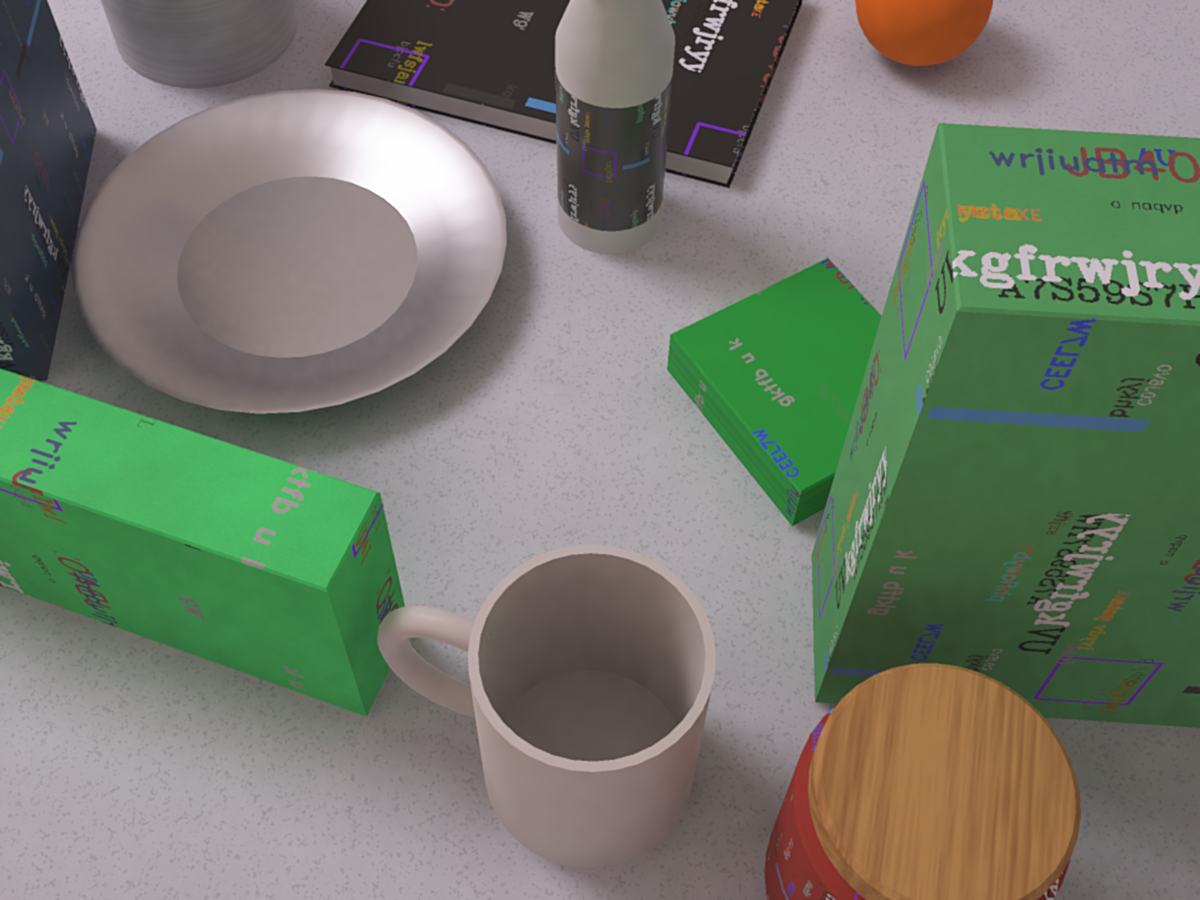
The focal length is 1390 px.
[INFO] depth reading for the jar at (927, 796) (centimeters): 38
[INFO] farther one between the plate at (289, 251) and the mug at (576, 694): plate
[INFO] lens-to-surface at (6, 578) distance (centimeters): 51
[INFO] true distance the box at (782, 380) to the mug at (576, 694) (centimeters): 15
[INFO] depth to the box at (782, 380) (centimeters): 54
